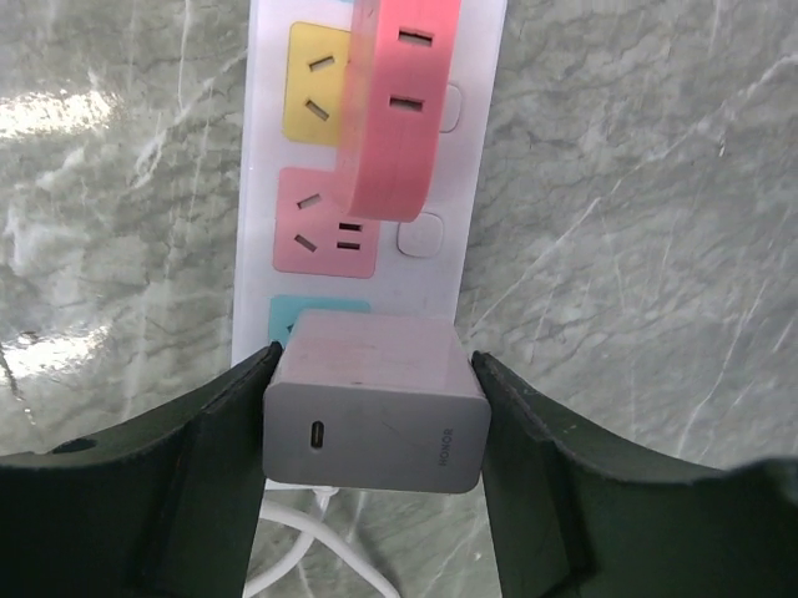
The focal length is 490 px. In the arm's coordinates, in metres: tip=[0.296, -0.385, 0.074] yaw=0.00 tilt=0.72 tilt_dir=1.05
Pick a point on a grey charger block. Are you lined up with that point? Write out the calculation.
Grey charger block: at (375, 404)
Where the gripper would land if lowered vertically: (377, 360)
Offset right in the picture ≈ -0.013 m
Offset up in the picture ≈ 0.003 m
Picture right, in the arm's axes = (cos(yaw), sin(yaw)) = (cos(0.00), sin(0.00)) = (1.000, 0.000)
Picture up, in the arm's axes = (-sin(yaw), cos(yaw)) = (0.000, 1.000)
Move = offset right · picture right + offset up · picture up = -0.013 · (1.000, 0.000) + 0.003 · (0.000, 1.000) = (-0.013, 0.003) m
Goal = tip + move = (0.296, -0.385) + (-0.013, 0.003) = (0.283, -0.382) m
Distance to move = √((-0.013)² + 0.003²) = 0.013 m
Lined up (within 0.02 m)? 0.013 < 0.02, so yes
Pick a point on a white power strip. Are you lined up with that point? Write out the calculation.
White power strip: at (408, 285)
Where the gripper would land if lowered vertically: (377, 360)
Offset right in the picture ≈ 0.022 m
Offset up in the picture ≈ 0.015 m
Picture right, in the arm's axes = (cos(yaw), sin(yaw)) = (cos(0.00), sin(0.00)) = (1.000, 0.000)
Picture up, in the arm's axes = (-sin(yaw), cos(yaw)) = (0.000, 1.000)
Move = offset right · picture right + offset up · picture up = 0.022 · (1.000, 0.000) + 0.015 · (0.000, 1.000) = (0.022, 0.015) m
Goal = tip + move = (0.296, -0.385) + (0.022, 0.015) = (0.318, -0.370) m
Distance to move = √(0.022² + 0.015²) = 0.027 m
Lined up (within 0.02 m)? 0.027 ≥ 0.02, so no
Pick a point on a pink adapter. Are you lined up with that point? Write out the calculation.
Pink adapter: at (403, 37)
Where the gripper would land if lowered vertically: (377, 360)
Offset right in the picture ≈ -0.001 m
Offset up in the picture ≈ 0.085 m
Picture right, in the arm's axes = (cos(yaw), sin(yaw)) = (cos(0.00), sin(0.00)) = (1.000, 0.000)
Picture up, in the arm's axes = (-sin(yaw), cos(yaw)) = (0.000, 1.000)
Move = offset right · picture right + offset up · picture up = -0.001 · (1.000, 0.000) + 0.085 · (0.000, 1.000) = (-0.001, 0.085) m
Goal = tip + move = (0.296, -0.385) + (-0.001, 0.085) = (0.295, -0.300) m
Distance to move = √((-0.001)² + 0.085²) = 0.085 m
Lined up (within 0.02 m)? 0.085 ≥ 0.02, so no
